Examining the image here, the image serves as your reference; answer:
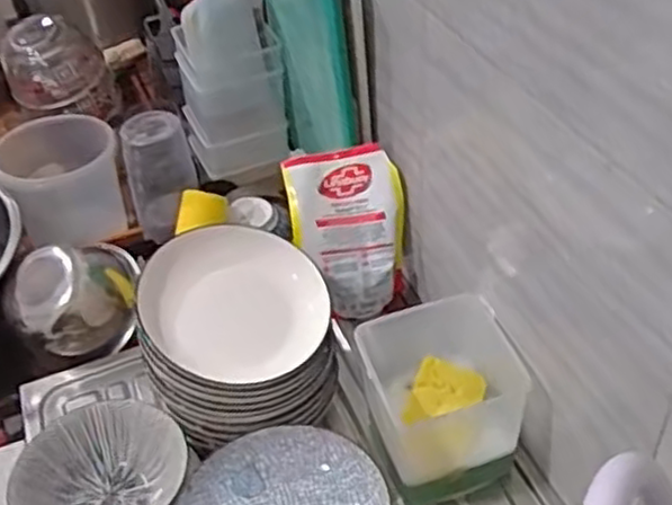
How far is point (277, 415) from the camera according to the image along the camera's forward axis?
795 millimetres

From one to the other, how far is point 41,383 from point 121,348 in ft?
0.32

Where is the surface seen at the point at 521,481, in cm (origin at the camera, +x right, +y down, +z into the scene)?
(19.0, 23.5, 81.1)

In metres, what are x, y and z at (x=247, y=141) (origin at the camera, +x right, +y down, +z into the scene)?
(-0.130, -0.162, 1.150)

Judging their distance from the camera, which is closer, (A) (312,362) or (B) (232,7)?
(A) (312,362)

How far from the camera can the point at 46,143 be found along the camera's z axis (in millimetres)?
1184

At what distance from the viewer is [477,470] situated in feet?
2.57

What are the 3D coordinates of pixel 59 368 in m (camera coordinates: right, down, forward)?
(-0.334, 0.139, 0.961)

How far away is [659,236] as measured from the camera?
20.73 inches

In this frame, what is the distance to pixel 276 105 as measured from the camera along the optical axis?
1117 millimetres

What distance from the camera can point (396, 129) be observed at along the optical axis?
0.89 m

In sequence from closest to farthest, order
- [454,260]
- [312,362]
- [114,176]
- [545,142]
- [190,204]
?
1. [545,142]
2. [312,362]
3. [454,260]
4. [190,204]
5. [114,176]

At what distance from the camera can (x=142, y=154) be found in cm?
101.8

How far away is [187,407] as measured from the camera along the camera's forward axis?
0.79m

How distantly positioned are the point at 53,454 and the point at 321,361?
0.944ft

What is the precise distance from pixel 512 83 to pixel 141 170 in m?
0.55

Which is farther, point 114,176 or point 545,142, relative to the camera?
point 114,176

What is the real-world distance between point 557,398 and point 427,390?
13.3cm

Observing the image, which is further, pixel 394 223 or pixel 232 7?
pixel 232 7

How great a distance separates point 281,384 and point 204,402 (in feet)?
0.26

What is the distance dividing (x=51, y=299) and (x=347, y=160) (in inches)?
15.57

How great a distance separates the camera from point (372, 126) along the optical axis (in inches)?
36.87

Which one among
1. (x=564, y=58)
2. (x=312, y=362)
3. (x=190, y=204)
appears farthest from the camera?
(x=190, y=204)
